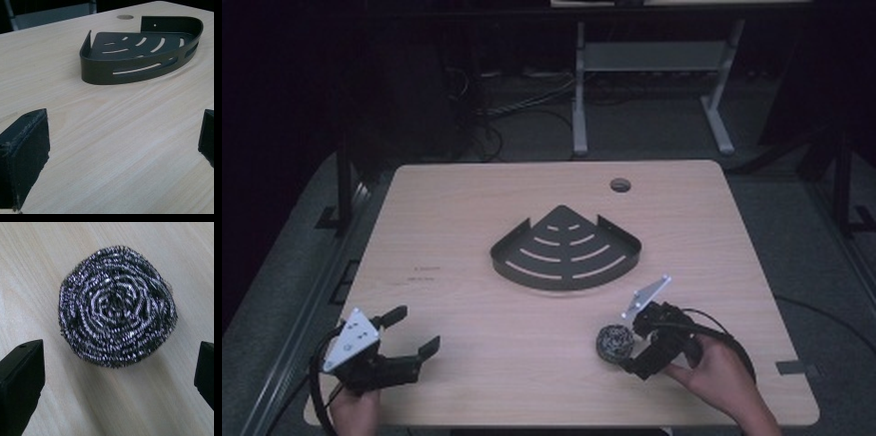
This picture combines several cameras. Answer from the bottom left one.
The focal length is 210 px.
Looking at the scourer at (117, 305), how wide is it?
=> 5 cm
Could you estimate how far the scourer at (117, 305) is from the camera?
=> 9 cm
